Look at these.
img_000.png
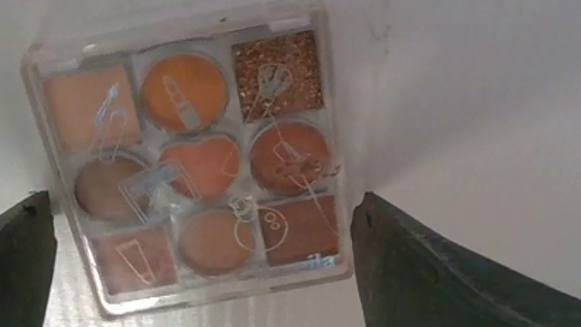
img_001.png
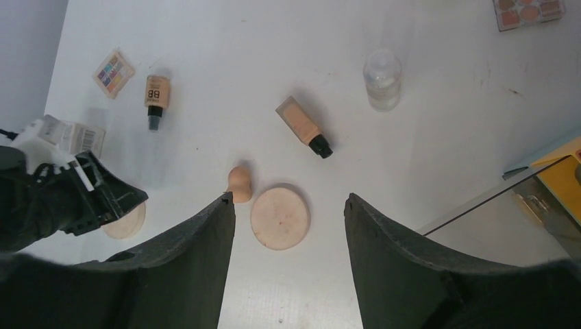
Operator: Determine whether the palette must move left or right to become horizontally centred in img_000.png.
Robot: Right
